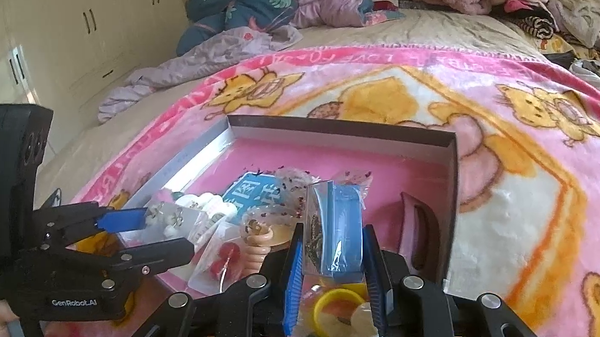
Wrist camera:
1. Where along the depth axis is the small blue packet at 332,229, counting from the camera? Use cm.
It's about 10.8 cm away.
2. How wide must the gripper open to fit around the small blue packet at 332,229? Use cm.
Maybe 2.5 cm.
